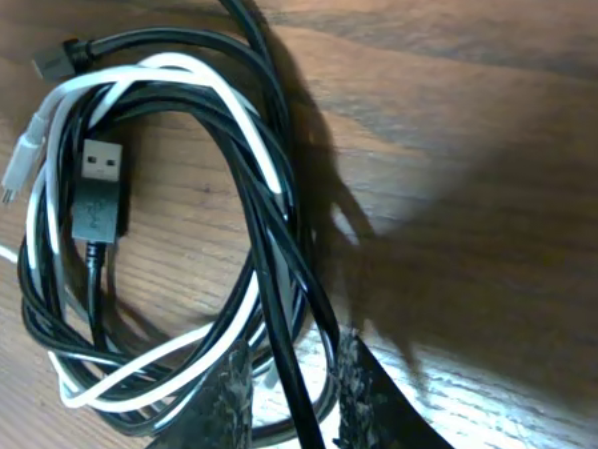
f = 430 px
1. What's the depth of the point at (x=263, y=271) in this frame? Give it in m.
About 0.101 m.
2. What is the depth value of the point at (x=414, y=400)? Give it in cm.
About 10.5 cm.
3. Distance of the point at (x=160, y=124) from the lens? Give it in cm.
About 13.3 cm.
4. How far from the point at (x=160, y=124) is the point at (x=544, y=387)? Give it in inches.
About 4.8 in.
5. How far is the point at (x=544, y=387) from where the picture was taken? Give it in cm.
About 9.2 cm.
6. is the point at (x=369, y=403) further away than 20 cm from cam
No.
